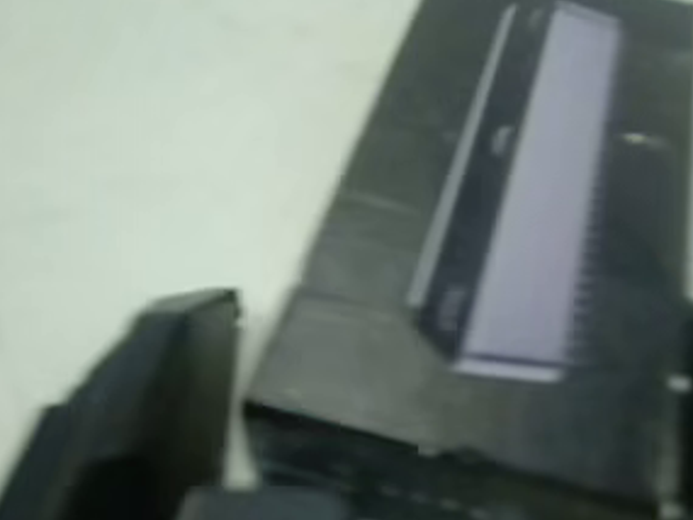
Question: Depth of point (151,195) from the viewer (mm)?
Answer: 148 millimeters

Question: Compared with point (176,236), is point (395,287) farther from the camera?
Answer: no

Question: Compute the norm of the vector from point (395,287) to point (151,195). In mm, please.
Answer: 69 millimeters

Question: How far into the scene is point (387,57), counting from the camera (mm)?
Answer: 176 millimeters

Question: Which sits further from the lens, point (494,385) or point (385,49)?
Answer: point (385,49)

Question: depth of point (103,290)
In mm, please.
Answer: 134 millimeters

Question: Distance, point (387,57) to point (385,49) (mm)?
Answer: 3 millimeters

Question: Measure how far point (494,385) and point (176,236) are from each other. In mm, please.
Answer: 77 millimeters

